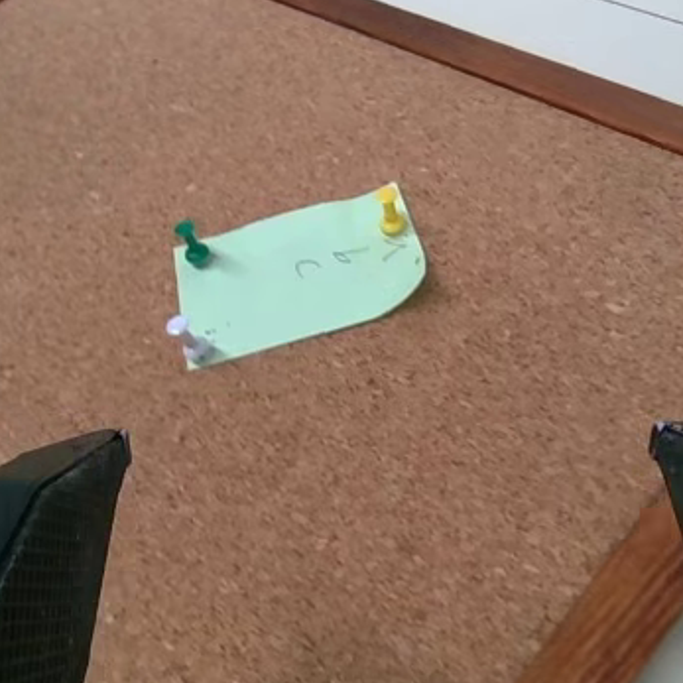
Sanity check: how long is the pale green note at pixel (310, 272) really? (in millimetres) Answer in JSON. -> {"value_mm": 75}
What's the camera's distance to the pale green note at pixel (310, 272)? (in millimetres) Answer in JSON. -> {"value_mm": 235}
